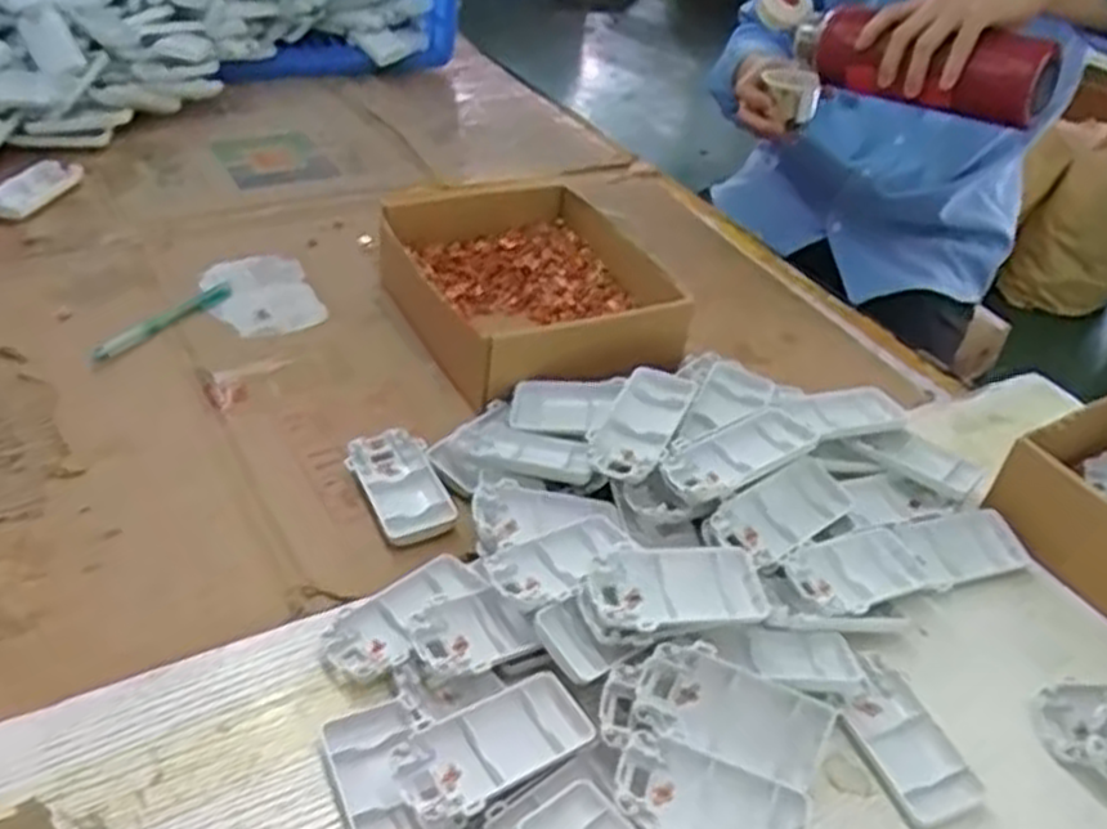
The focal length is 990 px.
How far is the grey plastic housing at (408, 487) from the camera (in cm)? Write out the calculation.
Edges: (375, 435), (427, 540)
Real span ≈ 7.5 cm
Span in the image = sqrt((427 - 375)^2 + (540 - 435)^2) = 117 px
Distance = focal length * real span / span in the image = 990 * 7.5 / 117 = 63.5 cm
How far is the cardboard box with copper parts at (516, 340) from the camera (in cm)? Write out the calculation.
Edges: (390, 296), (686, 296)
Real span ≈ 24.0 cm
Span in the image = 686 - 390 = 296 px
Distance = focal length * real span / span in the image = 990 * 24.0 / 296 = 80.3 cm
